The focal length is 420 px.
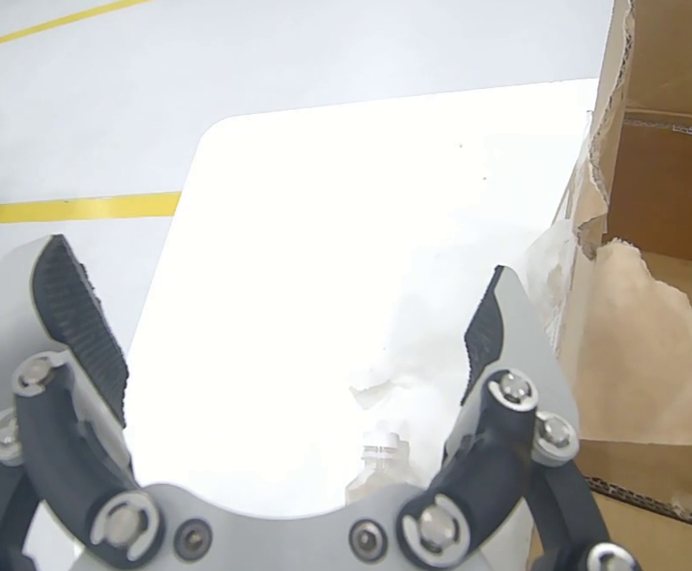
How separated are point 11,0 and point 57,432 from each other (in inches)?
152.40

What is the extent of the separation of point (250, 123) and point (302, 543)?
594 mm

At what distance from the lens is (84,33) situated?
1957 mm

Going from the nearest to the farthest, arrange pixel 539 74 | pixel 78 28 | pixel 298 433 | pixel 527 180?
1. pixel 298 433
2. pixel 527 180
3. pixel 539 74
4. pixel 78 28

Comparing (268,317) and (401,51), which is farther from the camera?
(401,51)

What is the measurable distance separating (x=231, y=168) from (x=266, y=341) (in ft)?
0.845

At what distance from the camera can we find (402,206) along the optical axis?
47.3 centimetres

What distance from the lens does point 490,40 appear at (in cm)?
141.7

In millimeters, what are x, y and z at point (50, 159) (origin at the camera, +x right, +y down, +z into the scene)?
(-1262, -535, 1553)

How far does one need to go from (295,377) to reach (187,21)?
208.6 cm

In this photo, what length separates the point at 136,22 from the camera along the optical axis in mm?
1897

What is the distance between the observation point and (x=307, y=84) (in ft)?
4.822

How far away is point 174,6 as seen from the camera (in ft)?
6.197

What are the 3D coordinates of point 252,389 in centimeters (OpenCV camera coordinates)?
(-9.3, 10.4, 41.5)

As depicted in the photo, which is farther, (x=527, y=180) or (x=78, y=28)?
(x=78, y=28)

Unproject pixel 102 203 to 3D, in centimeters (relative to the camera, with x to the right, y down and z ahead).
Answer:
(-89.6, -29.9, 139.0)

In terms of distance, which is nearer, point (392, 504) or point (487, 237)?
point (392, 504)

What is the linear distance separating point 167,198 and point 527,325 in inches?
56.80

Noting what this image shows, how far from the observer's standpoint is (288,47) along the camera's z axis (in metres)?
1.583

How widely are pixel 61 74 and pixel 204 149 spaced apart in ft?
6.461

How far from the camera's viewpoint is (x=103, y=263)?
127.8cm

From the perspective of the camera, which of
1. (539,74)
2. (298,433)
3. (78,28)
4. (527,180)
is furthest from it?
(78,28)

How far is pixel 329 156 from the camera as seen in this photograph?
1.707ft
